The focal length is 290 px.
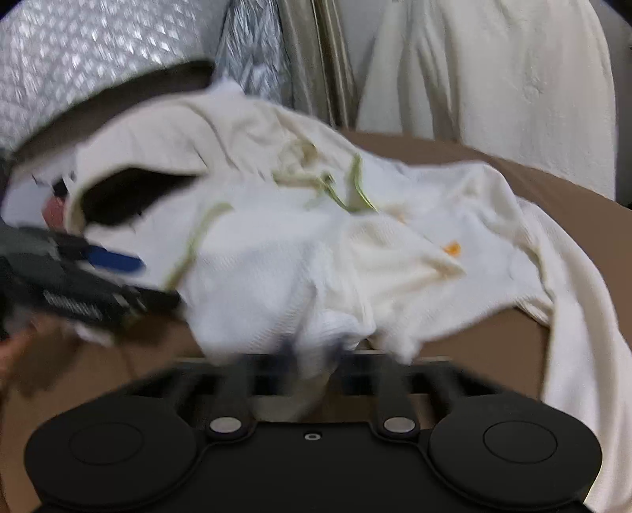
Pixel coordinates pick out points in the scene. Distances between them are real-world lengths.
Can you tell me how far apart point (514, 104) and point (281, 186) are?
609 millimetres

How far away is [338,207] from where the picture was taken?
330 millimetres

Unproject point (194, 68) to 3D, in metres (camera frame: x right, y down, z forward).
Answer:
(-0.412, -0.761, 0.809)

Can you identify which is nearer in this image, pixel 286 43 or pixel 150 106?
pixel 150 106

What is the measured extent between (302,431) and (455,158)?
547 millimetres

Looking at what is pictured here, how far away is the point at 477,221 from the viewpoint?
0.275 meters

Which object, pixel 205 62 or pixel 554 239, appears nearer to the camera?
pixel 554 239

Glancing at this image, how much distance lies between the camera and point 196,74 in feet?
2.818

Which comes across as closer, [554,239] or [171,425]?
[171,425]

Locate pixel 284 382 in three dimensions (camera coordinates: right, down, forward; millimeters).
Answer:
(-8, 33, 91)

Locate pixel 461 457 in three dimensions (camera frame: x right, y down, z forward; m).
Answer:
(0.029, 0.034, 0.044)

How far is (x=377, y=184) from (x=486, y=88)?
54.0cm

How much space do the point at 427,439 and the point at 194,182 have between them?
0.492 meters

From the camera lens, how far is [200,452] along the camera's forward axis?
49mm

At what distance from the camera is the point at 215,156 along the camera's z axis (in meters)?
0.445

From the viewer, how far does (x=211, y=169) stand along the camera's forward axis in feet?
1.479

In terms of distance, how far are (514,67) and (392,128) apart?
1.426ft

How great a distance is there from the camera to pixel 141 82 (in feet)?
2.346

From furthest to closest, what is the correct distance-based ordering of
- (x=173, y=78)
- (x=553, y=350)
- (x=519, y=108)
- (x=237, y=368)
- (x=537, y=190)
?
(x=173, y=78), (x=519, y=108), (x=537, y=190), (x=553, y=350), (x=237, y=368)

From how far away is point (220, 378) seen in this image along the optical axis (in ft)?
0.262

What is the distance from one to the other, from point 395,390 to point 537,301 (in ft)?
0.629

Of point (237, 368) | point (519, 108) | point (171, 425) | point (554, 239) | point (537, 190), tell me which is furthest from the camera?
point (519, 108)

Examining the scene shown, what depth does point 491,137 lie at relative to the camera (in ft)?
1.837
